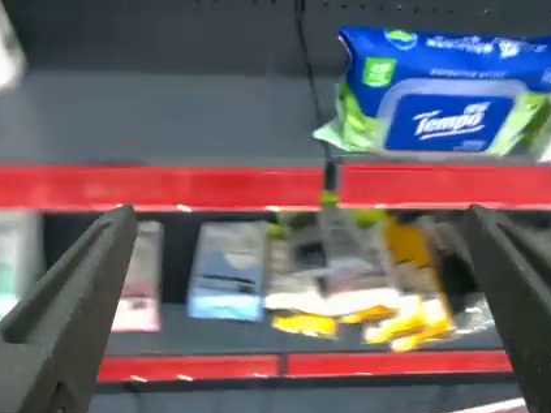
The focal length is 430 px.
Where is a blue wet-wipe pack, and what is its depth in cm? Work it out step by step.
Position in the image: (443, 91)
Opposite edges: (455, 151), (457, 34)
Size in the image = √((457 − 455)² + (151 − 34)²) = 117 px
Actual size ≈ 9.2 cm
Distance from the camera = focal length × actual size ÷ size in the image = 430 × 9.2 ÷ 117 = 33.8 cm
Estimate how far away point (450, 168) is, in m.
0.38
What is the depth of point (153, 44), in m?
0.49
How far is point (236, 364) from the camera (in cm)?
70.1
